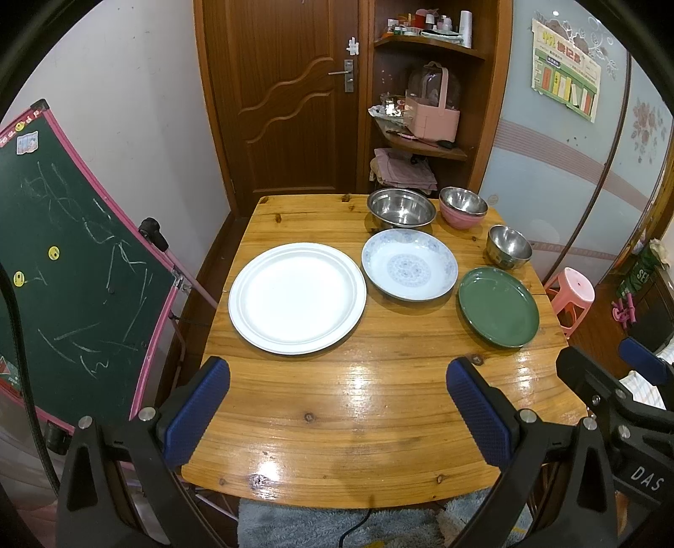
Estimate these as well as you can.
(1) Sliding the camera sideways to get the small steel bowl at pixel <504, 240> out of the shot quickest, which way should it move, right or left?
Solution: left
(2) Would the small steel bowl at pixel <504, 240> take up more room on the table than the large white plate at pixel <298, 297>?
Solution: no
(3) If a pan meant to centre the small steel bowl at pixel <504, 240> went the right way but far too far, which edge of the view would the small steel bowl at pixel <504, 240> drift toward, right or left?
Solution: left
